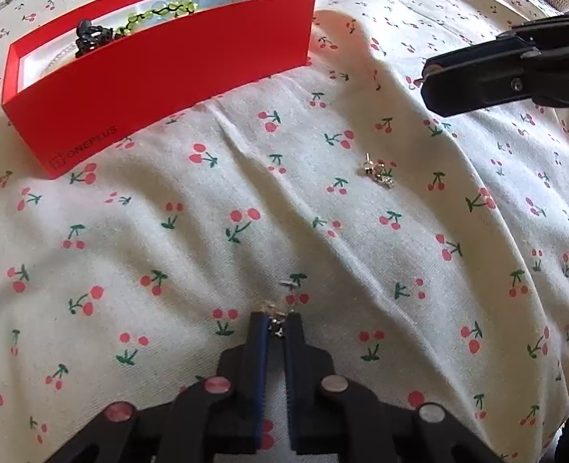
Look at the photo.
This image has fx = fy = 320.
The surface at (348,76) and the surface at (122,136) sit about 144 millimetres from each other.
The z-distance from the camera to the surface at (348,76) is 187 millimetres.
The vector from the surface at (192,184) to the surface at (56,32) has a length of 153 millimetres.
A string stretched from the surface at (61,429) to the surface at (217,339) would measure 77 millimetres.
The distance between the lens and the surface at (56,32) is 135 millimetres.
The surface at (192,184) appears at a camera distance of 140 millimetres.
In this image, the depth of the surface at (512,143) is roughly 175 millimetres.
